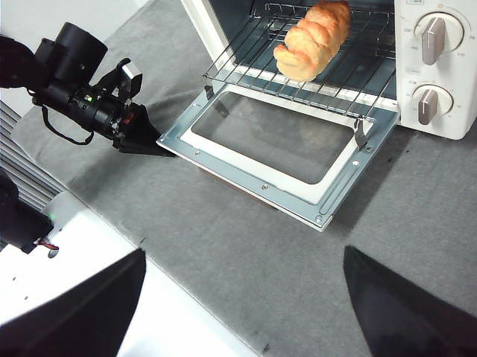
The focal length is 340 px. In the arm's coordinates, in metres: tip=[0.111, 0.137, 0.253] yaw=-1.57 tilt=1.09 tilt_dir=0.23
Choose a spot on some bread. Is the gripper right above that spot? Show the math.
Bread: at (313, 41)
Spot straight below the gripper: below the picture
Gap right in the picture ≈ 0.037 m
Gap up in the picture ≈ 0.297 m
Picture right, in the arm's axes = (cos(yaw), sin(yaw)) = (cos(-1.57), sin(-1.57)) = (0.001, -1.000)
Picture up, in the arm's axes = (-sin(yaw), cos(yaw)) = (1.000, 0.001)
Move = gap right × picture right + gap up × picture up = 0.037 × (0.001, -1.000) + 0.297 × (1.000, 0.001) = (0.297, -0.037) m
New position = tip + move = (0.111, 0.137) + (0.297, -0.037) = (0.408, 0.100) m
Distance to move = √(0.297² + (-0.037)²) = 0.299 m
Lined up (within 0.02 m)? 0.299 ≥ 0.02, so no
